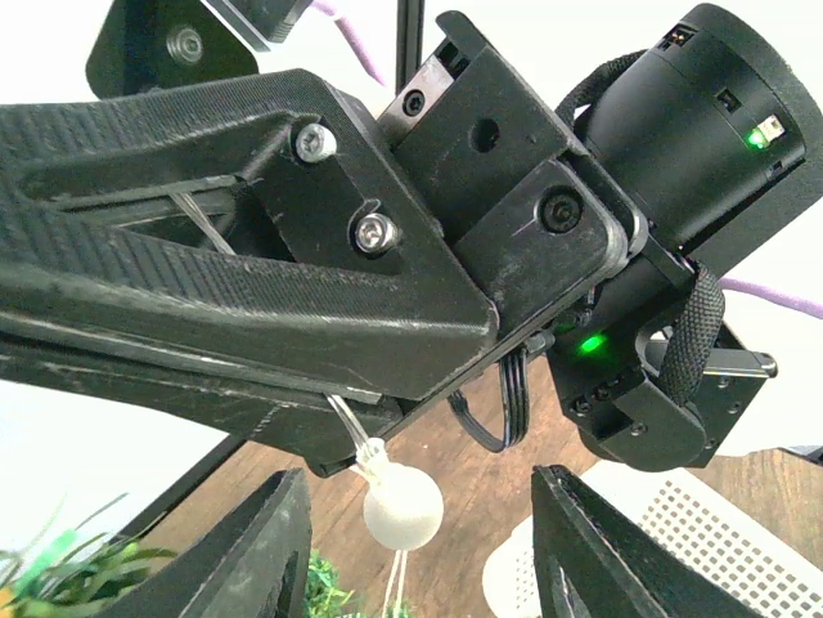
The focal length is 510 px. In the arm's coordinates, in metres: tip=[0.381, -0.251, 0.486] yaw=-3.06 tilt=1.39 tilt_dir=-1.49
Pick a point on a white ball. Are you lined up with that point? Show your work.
White ball: at (404, 502)
Spot straight below the gripper: (419, 497)
Gap right in the picture ≈ -0.003 m
Gap up in the picture ≈ 0.000 m
Picture right, in the arm's axes = (cos(yaw), sin(yaw)) = (cos(-3.06), sin(-3.06)) = (-0.997, -0.082)
Picture up, in the arm's axes = (-sin(yaw), cos(yaw)) = (0.082, -0.997)
Move = gap right × picture right + gap up × picture up = -0.003 × (-0.997, -0.082) + 0.000 × (0.082, -0.997) = (0.003, 0.000) m
New position = tip + move = (0.381, -0.251) + (0.003, 0.000) = (0.384, -0.251) m
Length of the move = √(0.003² + 0.000²) = 0.003 m
Lined up (within 0.02 m)? 0.003 < 0.02, so yes
